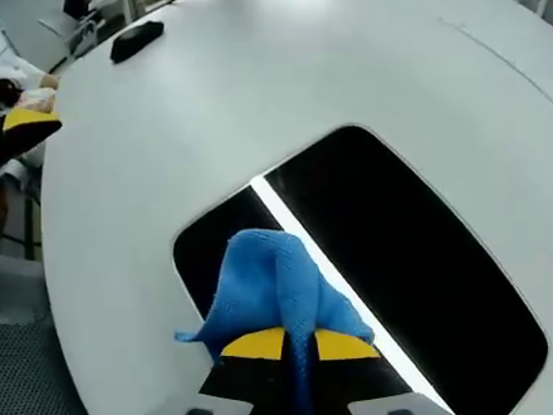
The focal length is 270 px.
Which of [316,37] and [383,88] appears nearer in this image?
[383,88]

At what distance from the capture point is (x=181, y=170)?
19.3 centimetres

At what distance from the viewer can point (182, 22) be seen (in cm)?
34.7

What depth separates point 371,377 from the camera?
6.4cm

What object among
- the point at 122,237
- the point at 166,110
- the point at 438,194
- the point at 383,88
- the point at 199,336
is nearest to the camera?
the point at 199,336

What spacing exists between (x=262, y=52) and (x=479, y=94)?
234 mm

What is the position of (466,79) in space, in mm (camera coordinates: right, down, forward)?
(198, -136, 201)

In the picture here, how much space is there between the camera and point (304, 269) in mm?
118

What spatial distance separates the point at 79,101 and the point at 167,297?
1.132 feet

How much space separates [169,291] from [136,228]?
2.25 inches

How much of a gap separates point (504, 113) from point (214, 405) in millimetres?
307

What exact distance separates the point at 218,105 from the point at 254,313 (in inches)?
7.12

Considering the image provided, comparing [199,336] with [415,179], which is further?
[415,179]

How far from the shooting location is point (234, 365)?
7.6 cm

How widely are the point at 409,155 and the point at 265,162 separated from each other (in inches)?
4.05

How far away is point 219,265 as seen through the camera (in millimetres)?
151

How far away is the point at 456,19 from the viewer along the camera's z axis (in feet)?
0.89

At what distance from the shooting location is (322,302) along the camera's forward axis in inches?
4.46

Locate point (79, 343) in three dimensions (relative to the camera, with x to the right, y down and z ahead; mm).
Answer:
(-153, 104, 142)

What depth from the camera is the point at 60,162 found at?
23.6 centimetres

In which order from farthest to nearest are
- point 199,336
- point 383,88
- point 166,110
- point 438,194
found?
1. point 166,110
2. point 383,88
3. point 438,194
4. point 199,336

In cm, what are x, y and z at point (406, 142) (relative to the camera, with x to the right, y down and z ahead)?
(9.6, -4.8, 17.5)
